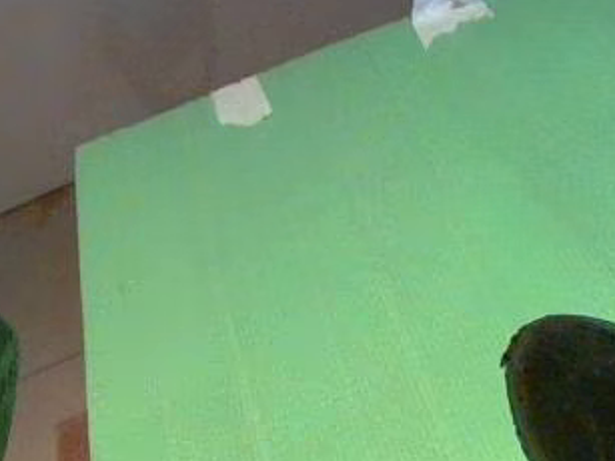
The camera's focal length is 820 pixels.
The distance from the camera to the surface at (x=607, y=421) is 0.082m.
Relative to the camera, the surface at (x=511, y=271) sits at a depth of 0.376m.
When the surface at (x=557, y=425) and the surface at (x=193, y=445) are compared by camera distance, the farther is the surface at (x=193, y=445).
From the lens, the surface at (x=259, y=395) is about 0.362m away.
